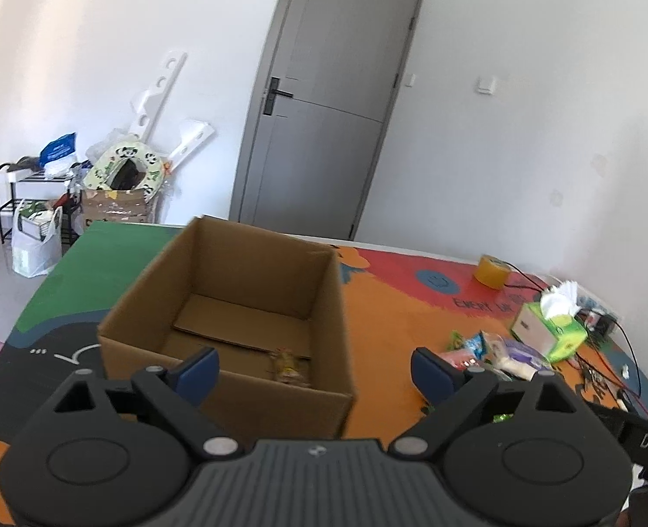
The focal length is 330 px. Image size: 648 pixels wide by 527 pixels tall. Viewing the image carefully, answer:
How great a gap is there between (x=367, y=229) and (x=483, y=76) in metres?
1.23

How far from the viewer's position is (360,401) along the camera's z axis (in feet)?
0.98

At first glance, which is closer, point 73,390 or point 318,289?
point 73,390

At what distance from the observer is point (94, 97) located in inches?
53.06

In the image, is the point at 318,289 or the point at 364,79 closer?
the point at 318,289

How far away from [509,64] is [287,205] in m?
1.55

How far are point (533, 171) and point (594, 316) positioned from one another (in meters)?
0.58

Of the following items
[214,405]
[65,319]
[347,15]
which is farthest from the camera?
[347,15]

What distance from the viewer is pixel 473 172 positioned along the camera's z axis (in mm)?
1256

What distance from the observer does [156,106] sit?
1.46m

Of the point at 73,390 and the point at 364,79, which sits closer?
the point at 73,390

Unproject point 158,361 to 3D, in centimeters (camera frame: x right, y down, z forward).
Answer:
(-9.0, 5.3, 15.6)

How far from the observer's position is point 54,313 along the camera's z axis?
0.27 meters

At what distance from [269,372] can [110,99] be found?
6.289 ft

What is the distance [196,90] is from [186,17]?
1.543 ft

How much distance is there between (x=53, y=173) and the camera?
1327 millimetres

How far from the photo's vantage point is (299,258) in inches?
13.71

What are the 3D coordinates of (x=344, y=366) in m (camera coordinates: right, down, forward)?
(0.013, 0.066, 0.202)

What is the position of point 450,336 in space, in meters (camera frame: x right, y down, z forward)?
(0.187, 0.106, 0.447)

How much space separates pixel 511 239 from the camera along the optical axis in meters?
1.06

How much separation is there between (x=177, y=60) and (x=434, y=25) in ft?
4.91

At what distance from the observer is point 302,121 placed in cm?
183.8

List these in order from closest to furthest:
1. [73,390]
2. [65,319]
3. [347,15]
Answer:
[73,390] → [65,319] → [347,15]
